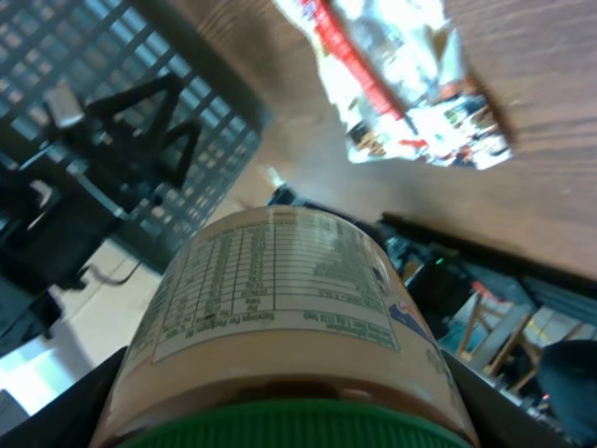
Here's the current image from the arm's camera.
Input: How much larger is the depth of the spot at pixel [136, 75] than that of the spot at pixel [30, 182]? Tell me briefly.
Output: 13.4 centimeters farther.
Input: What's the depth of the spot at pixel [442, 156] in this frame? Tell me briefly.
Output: 30.2 centimeters or so.
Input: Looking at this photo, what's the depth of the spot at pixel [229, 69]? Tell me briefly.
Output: Around 55.7 centimeters.
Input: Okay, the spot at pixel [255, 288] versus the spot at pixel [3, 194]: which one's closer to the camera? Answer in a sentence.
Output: It looks like the spot at pixel [255, 288] is nearer.
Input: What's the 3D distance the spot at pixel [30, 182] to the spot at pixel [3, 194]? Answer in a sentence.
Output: I'd say 2.8 centimeters.
